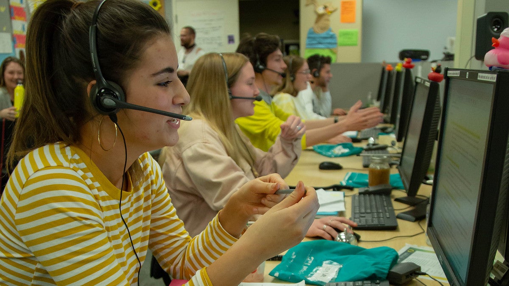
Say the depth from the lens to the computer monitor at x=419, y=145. 78.0 in
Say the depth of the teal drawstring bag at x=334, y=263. 66.8 in
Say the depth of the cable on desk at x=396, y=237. 74.3 in
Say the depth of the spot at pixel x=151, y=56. 56.5 in
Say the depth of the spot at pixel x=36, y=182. 52.5 in
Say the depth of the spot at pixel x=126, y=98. 56.4 in
